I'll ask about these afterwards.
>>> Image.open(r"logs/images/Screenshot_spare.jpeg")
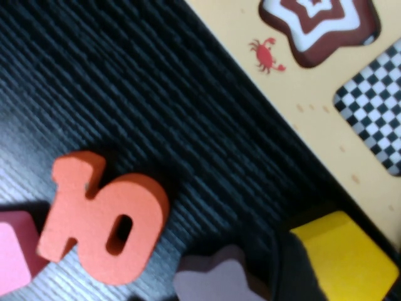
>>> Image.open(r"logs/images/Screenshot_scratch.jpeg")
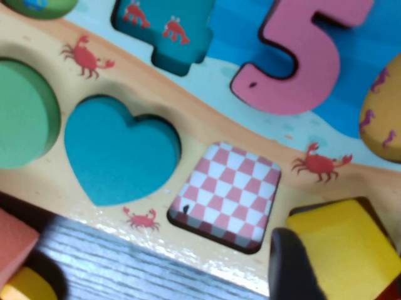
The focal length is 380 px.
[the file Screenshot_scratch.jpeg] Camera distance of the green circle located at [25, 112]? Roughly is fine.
9 cm
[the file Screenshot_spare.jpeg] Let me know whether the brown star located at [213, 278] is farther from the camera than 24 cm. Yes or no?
no
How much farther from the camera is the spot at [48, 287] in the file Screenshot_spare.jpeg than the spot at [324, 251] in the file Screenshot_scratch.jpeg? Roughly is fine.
3 cm
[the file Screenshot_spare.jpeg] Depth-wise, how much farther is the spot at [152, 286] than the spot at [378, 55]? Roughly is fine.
2 cm
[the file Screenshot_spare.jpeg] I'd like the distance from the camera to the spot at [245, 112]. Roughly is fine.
11 cm
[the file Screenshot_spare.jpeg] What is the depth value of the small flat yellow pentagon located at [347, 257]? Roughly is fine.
10 cm
